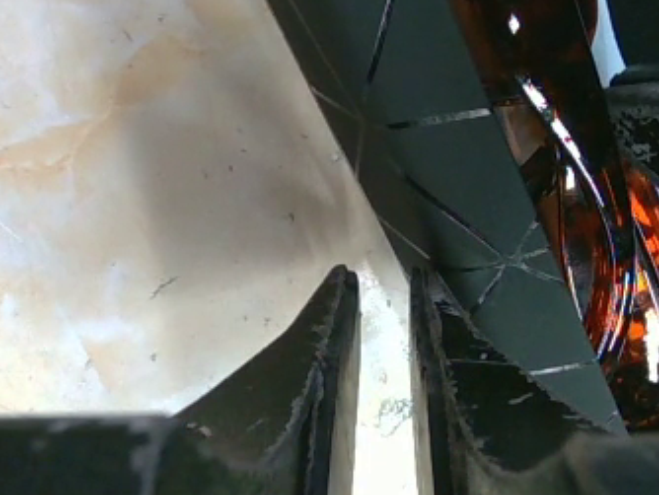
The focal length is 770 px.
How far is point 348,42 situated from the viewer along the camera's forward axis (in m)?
0.12

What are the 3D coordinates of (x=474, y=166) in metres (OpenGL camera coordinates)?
(0.025, 0.014, -0.129)

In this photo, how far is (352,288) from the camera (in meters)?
0.14

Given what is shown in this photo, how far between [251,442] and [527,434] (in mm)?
26

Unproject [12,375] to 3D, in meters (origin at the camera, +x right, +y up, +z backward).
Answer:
(-0.055, -0.022, -0.141)

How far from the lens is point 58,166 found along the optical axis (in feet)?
0.44

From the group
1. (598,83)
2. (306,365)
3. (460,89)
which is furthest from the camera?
(598,83)

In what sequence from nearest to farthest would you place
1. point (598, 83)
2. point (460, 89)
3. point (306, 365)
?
point (306, 365) → point (460, 89) → point (598, 83)

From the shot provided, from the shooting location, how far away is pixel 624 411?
6.61 inches

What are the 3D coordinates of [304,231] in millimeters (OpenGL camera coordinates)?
(-5, 3, -155)

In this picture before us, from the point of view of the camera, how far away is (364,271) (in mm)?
163

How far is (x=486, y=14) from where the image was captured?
13.8 cm

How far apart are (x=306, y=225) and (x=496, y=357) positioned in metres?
0.06

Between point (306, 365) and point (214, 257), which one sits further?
point (214, 257)

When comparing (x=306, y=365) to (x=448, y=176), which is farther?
(x=448, y=176)

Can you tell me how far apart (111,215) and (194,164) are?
17 millimetres

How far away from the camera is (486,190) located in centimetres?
13.1

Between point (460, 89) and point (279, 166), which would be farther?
point (279, 166)

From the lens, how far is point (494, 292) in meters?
0.14

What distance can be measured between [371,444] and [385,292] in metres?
0.04

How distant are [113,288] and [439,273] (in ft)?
0.19

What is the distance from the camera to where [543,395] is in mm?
88

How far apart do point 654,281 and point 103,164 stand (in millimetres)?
115
